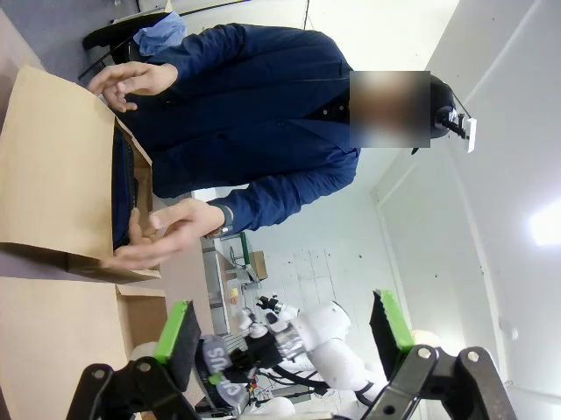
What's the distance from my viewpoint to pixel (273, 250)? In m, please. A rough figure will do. 3.52 meters
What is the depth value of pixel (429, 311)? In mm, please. 2821 millimeters
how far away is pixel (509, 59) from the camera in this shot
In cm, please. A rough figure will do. 153 centimeters
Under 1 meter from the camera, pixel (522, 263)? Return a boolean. False
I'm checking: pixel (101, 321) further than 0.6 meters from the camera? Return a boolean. False
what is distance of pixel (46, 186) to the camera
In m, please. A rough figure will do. 0.30 meters
